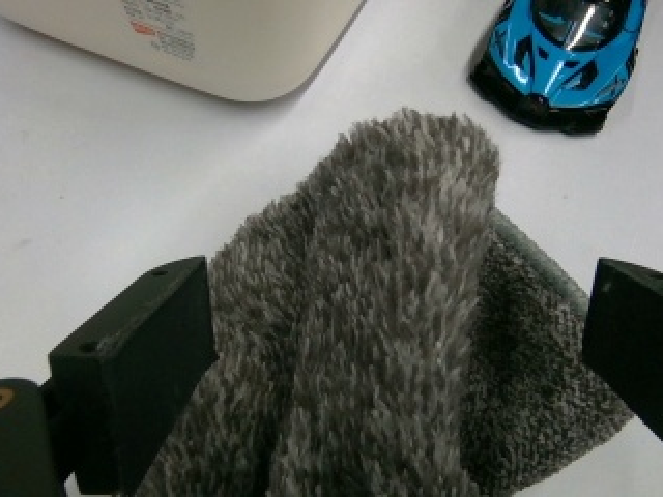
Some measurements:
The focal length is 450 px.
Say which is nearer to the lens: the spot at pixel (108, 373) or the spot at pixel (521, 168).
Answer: the spot at pixel (108, 373)
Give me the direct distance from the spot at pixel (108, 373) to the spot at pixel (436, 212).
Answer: 0.061 meters
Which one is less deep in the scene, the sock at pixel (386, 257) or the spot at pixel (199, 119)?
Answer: the sock at pixel (386, 257)
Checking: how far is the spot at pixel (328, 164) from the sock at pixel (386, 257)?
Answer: 0.034 meters
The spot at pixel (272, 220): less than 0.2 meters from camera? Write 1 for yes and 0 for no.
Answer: 1
